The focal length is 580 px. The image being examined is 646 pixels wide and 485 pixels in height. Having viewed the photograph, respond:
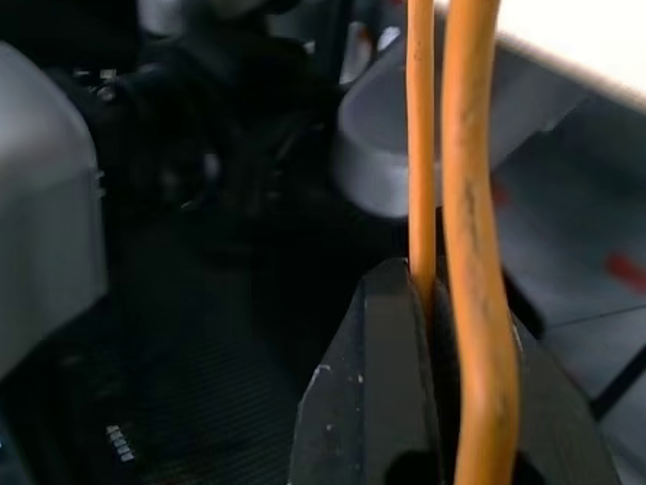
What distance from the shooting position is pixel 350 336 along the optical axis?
0.075 m

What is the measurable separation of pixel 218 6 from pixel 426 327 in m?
0.403

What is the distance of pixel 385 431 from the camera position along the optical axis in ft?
0.200

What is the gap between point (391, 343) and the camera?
0.229 feet

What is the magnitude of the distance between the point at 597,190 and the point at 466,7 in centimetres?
91.0

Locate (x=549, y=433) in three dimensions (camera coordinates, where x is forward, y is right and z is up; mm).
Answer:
(62, 25, -21)

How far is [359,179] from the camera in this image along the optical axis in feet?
1.020

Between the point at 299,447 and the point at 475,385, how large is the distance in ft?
0.070

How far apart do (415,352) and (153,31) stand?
43.5cm

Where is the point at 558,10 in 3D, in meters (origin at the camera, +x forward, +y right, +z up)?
(0.125, 0.053, 0.052)

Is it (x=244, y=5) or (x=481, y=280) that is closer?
(x=481, y=280)

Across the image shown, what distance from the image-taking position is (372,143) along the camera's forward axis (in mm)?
299

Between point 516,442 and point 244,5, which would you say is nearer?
point 516,442

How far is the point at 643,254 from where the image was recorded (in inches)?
33.62

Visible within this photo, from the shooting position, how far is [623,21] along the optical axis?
116 millimetres

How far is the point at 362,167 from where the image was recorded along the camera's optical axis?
0.307 m

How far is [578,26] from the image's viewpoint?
0.123m

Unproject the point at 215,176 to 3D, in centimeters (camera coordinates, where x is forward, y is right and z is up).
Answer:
(32.4, -5.9, 3.7)

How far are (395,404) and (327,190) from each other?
0.272m
